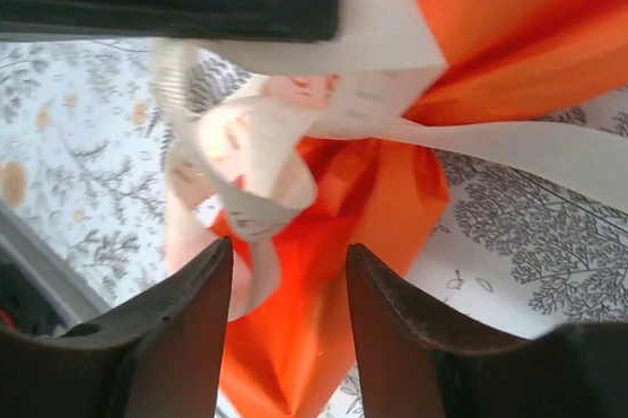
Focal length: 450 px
how much to nudge the hand left or right for the orange paper at pixel <538, 11>
[1] 8.0 centimeters to the left [2] 8.0 centimeters to the right
2
from the fingertips, is the cream fabric ribbon at pixel <383, 61> under 4 centimeters away
[1] Yes [2] No
2
please estimate depth for the orange paper at pixel <538, 11>
[1] 4.0 centimeters [2] 14.1 centimeters [3] 7.5 centimeters [4] 2.2 centimeters
2
